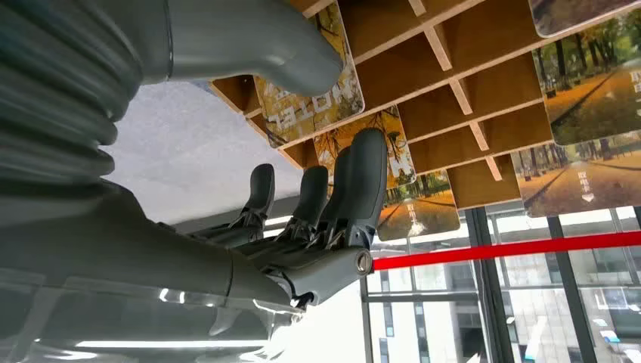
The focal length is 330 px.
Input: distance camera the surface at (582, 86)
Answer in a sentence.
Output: Measured from the camera, the surface at (582, 86) is 5.1 inches away.
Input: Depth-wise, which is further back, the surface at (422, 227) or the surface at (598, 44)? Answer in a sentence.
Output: Ranking the surface at (422, 227) and the surface at (598, 44) by depth, the farther comes out as the surface at (422, 227).
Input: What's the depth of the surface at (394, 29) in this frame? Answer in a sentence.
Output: Seen from the camera, the surface at (394, 29) lies at a depth of 5.0 inches.
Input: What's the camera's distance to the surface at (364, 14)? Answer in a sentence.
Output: The distance from the camera to the surface at (364, 14) is 5.4 inches.
